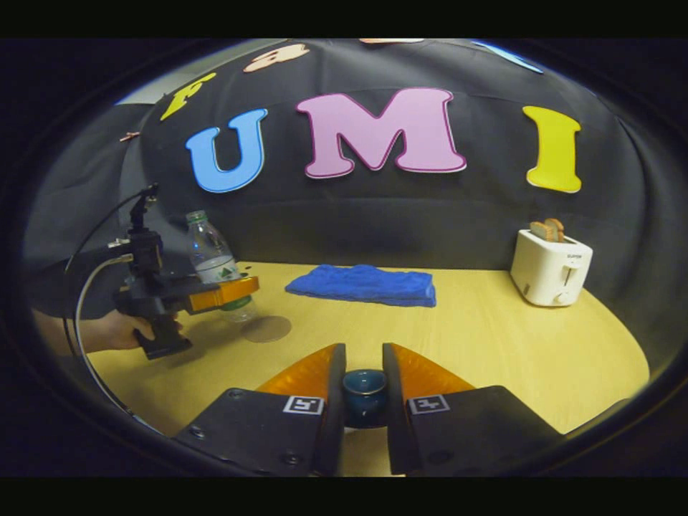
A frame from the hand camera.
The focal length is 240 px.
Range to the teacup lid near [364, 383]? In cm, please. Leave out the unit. 9.8
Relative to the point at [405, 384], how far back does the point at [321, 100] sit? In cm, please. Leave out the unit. 37.2
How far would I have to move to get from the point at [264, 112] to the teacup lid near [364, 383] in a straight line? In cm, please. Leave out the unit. 71.7
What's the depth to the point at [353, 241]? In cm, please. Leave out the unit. 62.4
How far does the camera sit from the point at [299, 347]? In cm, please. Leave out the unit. 36.6
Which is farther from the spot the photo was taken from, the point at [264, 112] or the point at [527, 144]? point at [264, 112]
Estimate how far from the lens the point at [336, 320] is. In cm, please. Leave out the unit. 44.0
